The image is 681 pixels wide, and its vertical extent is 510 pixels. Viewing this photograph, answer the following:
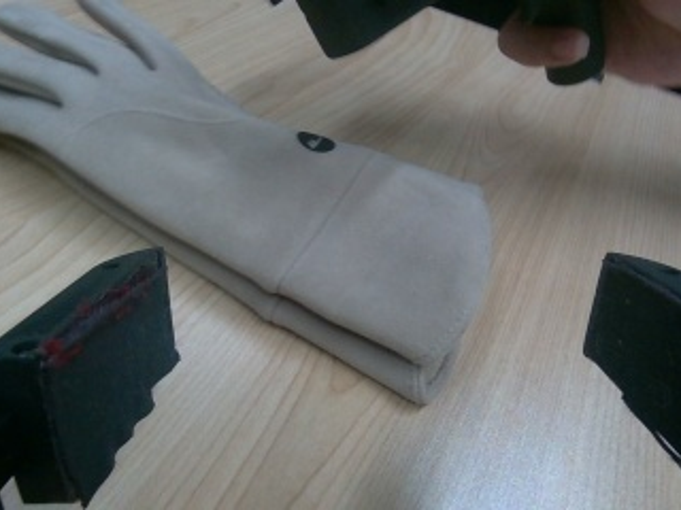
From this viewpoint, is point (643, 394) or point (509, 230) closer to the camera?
point (643, 394)

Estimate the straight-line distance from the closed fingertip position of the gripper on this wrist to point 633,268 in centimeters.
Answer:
5.3

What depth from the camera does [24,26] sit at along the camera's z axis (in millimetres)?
192

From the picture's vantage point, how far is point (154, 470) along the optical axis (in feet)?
0.393

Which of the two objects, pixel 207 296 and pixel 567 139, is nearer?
pixel 207 296

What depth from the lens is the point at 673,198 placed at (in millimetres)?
253

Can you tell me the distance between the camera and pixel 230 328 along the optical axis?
153 mm

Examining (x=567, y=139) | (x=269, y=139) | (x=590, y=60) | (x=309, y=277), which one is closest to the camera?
(x=309, y=277)

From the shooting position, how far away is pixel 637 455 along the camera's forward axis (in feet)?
0.476

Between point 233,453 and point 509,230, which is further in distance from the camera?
point 509,230

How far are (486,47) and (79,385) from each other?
38.3 cm

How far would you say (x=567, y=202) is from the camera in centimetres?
23.4

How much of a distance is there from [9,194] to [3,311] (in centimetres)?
5.9

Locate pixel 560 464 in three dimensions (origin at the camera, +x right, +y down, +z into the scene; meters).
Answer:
(0.066, 0.063, 0.139)

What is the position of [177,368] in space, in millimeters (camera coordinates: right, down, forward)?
(-50, 35, 140)

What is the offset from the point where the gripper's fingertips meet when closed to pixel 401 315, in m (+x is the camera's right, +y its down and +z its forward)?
(0.010, 0.012, 0.031)

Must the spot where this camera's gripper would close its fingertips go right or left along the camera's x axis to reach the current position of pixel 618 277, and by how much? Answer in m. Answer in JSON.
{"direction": "right", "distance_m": 0.042}

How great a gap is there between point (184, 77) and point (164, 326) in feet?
0.470

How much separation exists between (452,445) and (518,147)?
18.6 cm

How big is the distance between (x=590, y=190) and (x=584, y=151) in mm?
40

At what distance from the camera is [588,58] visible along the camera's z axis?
192 mm

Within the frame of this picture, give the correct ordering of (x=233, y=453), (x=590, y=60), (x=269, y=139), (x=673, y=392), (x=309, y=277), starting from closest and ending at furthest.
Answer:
(x=673, y=392) → (x=233, y=453) → (x=309, y=277) → (x=269, y=139) → (x=590, y=60)

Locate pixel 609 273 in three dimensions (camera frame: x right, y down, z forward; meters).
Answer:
(0.051, 0.003, 0.087)

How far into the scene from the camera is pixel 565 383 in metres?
0.159

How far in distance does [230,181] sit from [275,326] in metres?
0.053

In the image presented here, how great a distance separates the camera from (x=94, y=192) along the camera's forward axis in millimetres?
176

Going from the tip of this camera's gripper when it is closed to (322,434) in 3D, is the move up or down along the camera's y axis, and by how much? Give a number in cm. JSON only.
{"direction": "down", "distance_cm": 4.6}
